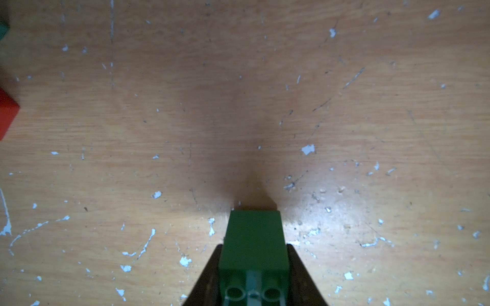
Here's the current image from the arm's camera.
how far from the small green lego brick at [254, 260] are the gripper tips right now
0.8 in

